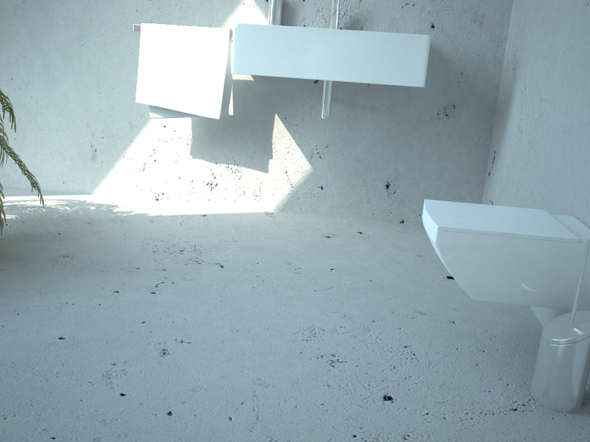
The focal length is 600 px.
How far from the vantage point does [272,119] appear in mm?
2900

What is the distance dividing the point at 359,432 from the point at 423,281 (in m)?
1.00

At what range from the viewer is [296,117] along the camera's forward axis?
9.47 feet

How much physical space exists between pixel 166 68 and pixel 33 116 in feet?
2.74

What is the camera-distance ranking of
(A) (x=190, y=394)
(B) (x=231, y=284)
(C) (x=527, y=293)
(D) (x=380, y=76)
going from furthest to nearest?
(D) (x=380, y=76)
(B) (x=231, y=284)
(C) (x=527, y=293)
(A) (x=190, y=394)

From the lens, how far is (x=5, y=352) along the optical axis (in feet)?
5.06

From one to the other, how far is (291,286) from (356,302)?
242mm

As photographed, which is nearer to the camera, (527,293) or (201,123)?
(527,293)

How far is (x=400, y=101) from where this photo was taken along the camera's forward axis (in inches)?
111

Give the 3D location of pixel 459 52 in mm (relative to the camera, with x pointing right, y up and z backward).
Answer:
(754, 775, -2735)

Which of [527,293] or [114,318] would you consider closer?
[527,293]

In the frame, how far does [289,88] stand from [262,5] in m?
0.40

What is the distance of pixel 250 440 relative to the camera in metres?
1.28

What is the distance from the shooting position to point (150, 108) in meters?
2.77

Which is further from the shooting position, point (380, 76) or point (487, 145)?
point (487, 145)

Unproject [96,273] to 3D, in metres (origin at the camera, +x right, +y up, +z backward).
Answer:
(-0.70, -0.18, -2.09)

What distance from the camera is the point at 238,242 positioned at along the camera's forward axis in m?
2.52

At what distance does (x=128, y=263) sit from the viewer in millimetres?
2204

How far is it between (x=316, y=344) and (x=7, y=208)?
5.87 ft

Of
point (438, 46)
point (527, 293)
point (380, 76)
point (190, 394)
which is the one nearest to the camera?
point (190, 394)

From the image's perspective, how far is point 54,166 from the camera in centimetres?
307

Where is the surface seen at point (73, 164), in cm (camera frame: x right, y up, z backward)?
(-115, 29, -306)

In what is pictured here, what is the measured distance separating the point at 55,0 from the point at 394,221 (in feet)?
6.48
